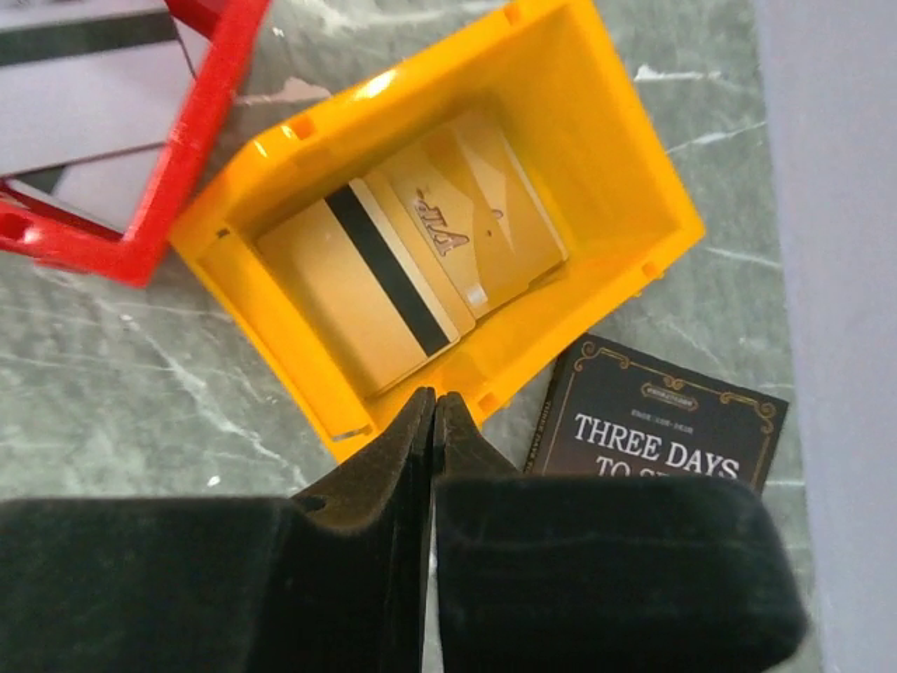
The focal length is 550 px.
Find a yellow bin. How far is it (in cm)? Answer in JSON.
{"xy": [617, 156], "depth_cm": 22.9}
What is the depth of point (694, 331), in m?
0.333
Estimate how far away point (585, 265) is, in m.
0.260
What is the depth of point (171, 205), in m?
0.164
